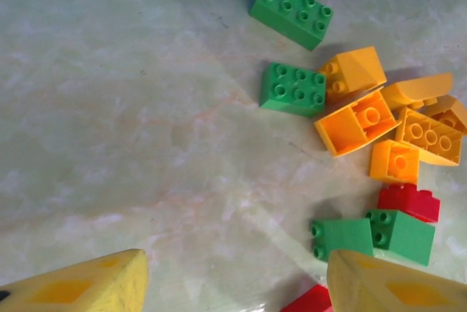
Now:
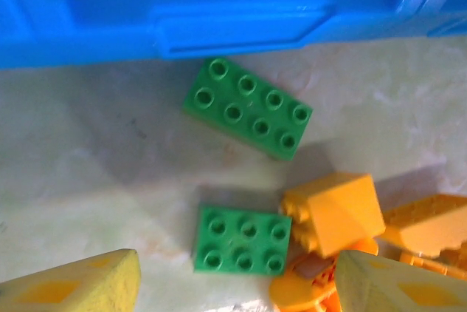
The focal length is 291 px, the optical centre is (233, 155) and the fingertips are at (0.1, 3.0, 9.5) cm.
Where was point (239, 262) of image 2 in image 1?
[296, 93]
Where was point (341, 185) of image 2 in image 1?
[357, 49]
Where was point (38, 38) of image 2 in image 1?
out of view
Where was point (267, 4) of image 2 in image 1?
out of view
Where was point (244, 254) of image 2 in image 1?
[299, 89]
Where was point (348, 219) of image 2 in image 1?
[363, 70]
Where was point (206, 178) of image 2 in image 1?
[266, 56]
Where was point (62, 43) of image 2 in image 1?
out of view
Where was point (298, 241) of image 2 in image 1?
[330, 97]
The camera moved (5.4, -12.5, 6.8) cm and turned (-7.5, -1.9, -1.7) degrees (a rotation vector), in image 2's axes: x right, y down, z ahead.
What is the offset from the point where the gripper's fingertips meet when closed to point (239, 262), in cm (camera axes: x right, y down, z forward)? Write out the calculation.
Same point in image 1: (296, 93)
Lens distortion: small
Corrected for the turn = (296, 93) rotated by (7.5, 1.9, 1.7) degrees = (311, 53)
Disparity in y = 53 - 262 = -209 px
Pixels from centre = 53 - 155 = -102 px
Depth = (focal length * move down - pixels from centre * move ahead) / disparity = (291 * (-12.5) - (-102) * 6.8) / (-209) = (-3637.5 - (-693.6)) / (-209) = -2943.9 / (-209) = 14.1 cm
Right of the camera = (x - centre x) * depth / focal length = (239 - 233) * 14.1 / 291 = 0.3 cm
Down from the camera = (y - centre y) * depth / focal length = (262 - 155) * 14.1 / 291 = 5.2 cm
From the fingertips = (right, down, depth) - fingertips = (0.3, 5.2, 14.1) - (0.1, 3.0, 9.5) = (0.2, 2.2, 4.6) cm
Between the fingers? no
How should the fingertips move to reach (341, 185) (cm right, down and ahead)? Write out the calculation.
Same point in image 1: (357, 49)
Lens distortion: small
Corrected for the turn = (357, 49) rotated by (7.5, 1.9, 1.7) degrees = (380, 6)
Disparity in y = 6 - 185 = -179 px
Pixels from centre = 6 - 155 = -149 px
Depth = (focal length * move down - pixels from centre * move ahead) / disparity = (291 * (-12.5) - (-149) * 6.8) / (-179) = (-3637.5 - (-1013.2)) / (-179) = -2624.3 / (-179) = 14.7 cm
Right of the camera = (x - centre x) * depth / focal length = (341 - 233) * 14.7 / 291 = 5.5 cm
Down from the camera = (y - centre y) * depth / focal length = (185 - 155) * 14.7 / 291 = 1.5 cm
From the fingertips = (right, down, depth) - fingertips = (5.5, 1.5, 14.7) - (0.1, 3.0, 9.5) = (5.4, -1.5, 5.2) cm
Between the fingers? no
